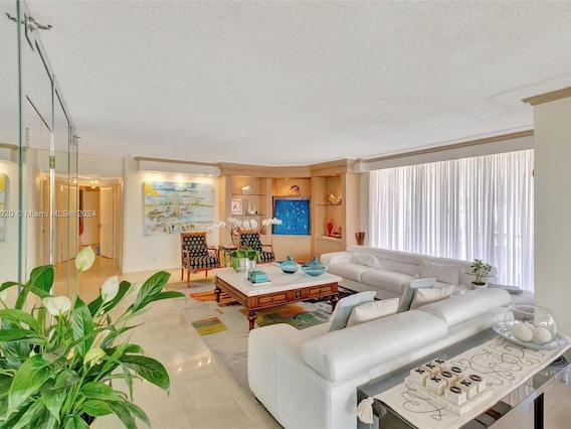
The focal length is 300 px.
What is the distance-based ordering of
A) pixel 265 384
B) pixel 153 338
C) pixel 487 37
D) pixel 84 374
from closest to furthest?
pixel 84 374 < pixel 487 37 < pixel 265 384 < pixel 153 338

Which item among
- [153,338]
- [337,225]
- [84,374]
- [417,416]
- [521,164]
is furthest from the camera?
[337,225]

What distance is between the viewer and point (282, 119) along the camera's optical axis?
3.53 metres

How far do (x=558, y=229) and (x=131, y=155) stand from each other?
6.82 metres

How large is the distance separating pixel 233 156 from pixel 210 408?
191 inches

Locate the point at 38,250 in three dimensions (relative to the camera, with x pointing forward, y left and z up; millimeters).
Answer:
(1957, 1596, -231)

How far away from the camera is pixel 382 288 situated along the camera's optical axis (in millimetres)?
4561

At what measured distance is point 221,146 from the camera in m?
5.18

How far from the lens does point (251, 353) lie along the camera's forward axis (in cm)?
237

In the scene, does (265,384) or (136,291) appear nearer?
(136,291)

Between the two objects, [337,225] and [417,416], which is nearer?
[417,416]

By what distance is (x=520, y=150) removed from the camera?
4096 millimetres

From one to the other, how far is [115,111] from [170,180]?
3.63 metres

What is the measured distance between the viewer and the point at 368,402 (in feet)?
4.71

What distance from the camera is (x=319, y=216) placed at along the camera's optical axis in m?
7.72

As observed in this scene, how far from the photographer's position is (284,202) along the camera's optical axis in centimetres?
801

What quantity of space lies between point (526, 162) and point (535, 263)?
205 centimetres

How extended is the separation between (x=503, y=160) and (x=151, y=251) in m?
6.85

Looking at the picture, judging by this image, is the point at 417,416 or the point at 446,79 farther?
the point at 446,79

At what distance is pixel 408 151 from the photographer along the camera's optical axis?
552 cm

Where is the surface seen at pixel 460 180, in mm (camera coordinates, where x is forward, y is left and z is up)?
(4967, -2941, 563)

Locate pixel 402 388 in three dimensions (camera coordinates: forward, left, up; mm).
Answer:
(1519, -599, -886)

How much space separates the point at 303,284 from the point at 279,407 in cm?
190
